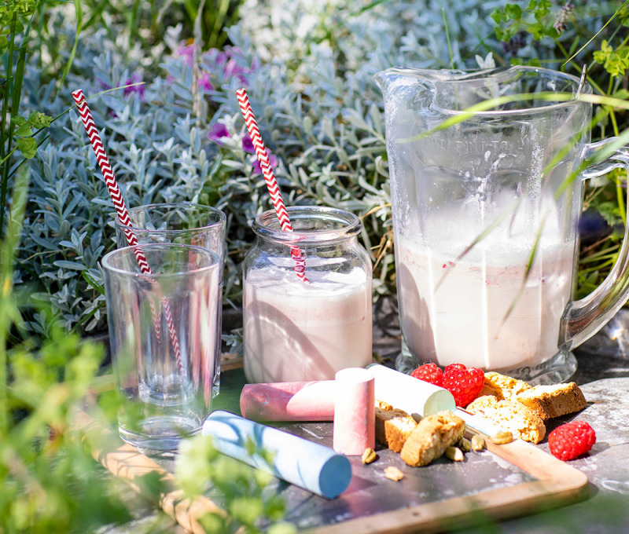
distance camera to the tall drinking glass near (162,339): 0.621 m.
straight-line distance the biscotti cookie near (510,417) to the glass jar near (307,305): 0.140 m.
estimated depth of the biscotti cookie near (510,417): 0.648 m.
